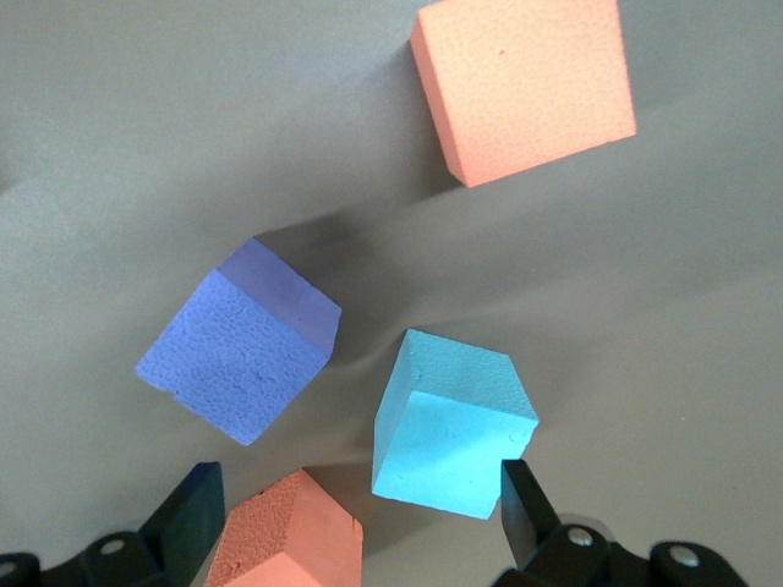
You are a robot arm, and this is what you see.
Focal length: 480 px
Relative to the gripper's current aim, how far over and up or down is the blue block near (453, 422)?
Answer:
right by 3.6 centimeters and up by 0.1 centimeters
does the orange block near (286, 538) fall within 20 centimeters of gripper tips
True or false?
Answer:
true
What is the distance between the camera and the blue block near (453, 422)?
Answer:
roughly 20.3 centimeters
